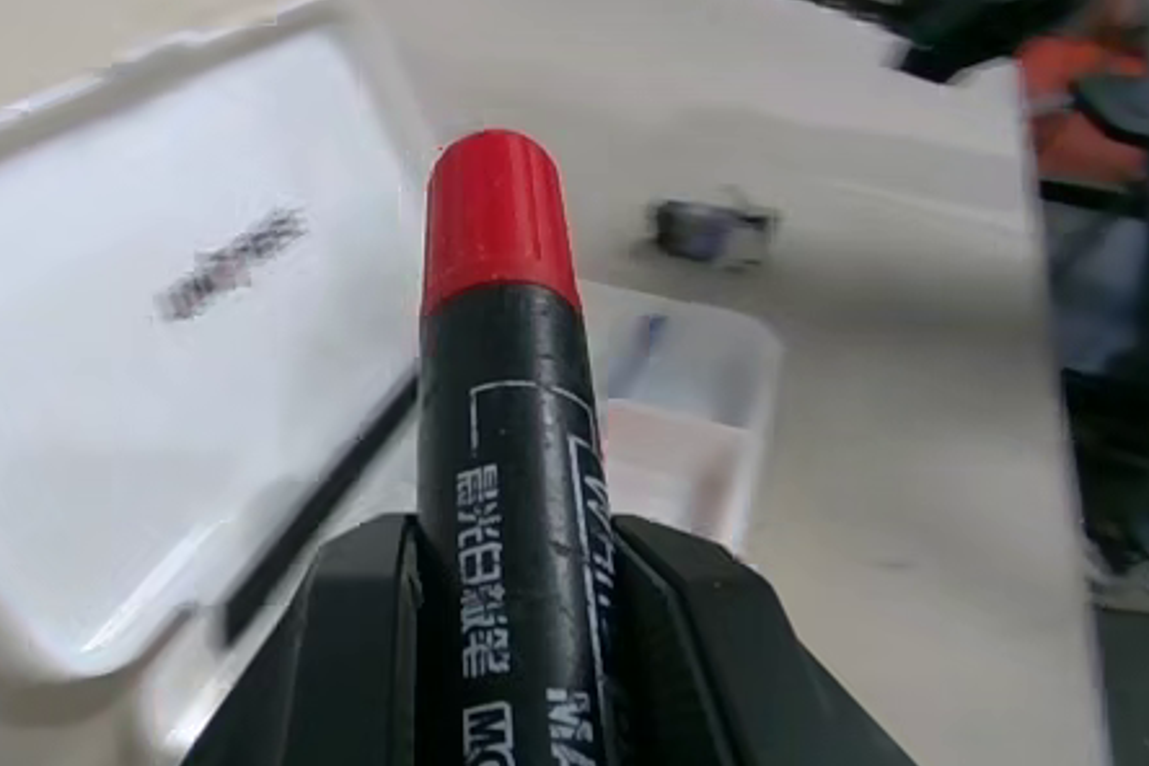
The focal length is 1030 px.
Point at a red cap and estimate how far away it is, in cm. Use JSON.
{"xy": [498, 229], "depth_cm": 12.0}
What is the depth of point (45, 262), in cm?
20.2
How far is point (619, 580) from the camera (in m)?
0.087
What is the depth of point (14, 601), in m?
0.190
